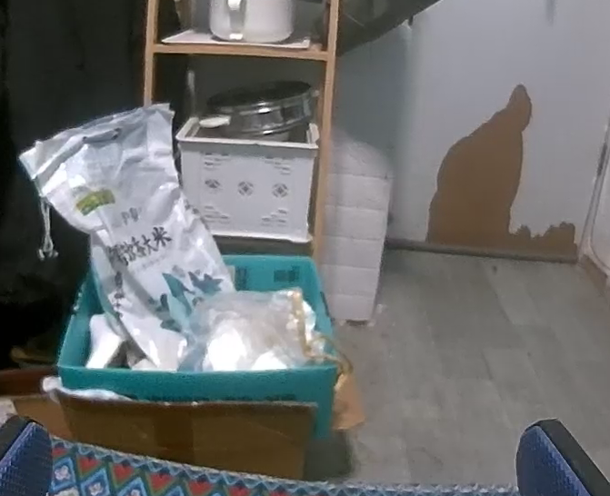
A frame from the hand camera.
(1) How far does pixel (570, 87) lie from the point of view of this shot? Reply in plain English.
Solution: That's 160 centimetres.
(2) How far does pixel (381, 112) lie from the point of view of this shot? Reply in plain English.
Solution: That's 118 centimetres.
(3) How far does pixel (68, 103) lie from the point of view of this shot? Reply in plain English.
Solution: That's 73 centimetres.
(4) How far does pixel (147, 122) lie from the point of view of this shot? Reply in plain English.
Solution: That's 75 centimetres.
